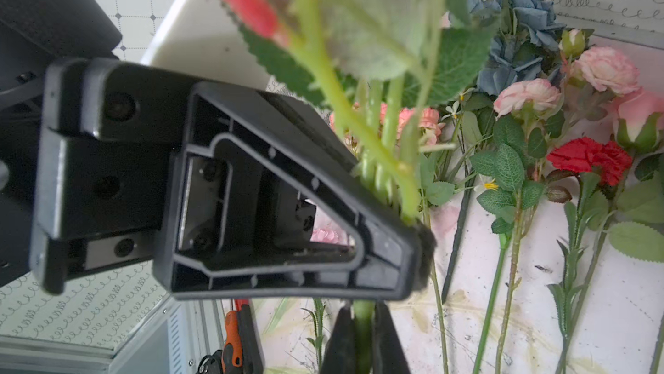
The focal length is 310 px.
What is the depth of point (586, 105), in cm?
35.8
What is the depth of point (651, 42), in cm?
40.7
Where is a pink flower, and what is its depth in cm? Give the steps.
Pixel: (602, 66)
Edges: (597, 90), (618, 51)
Apparent size = sqrt((618 - 597)^2 + (90 - 51)^2) = 44 px
Physical size ≈ 4.4 cm
Depth = focal length * physical size / apparent size = 310 * 4.4 / 44 = 31.0 cm
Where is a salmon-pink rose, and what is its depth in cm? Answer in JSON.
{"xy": [644, 112], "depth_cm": 31.1}
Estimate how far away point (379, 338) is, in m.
0.078
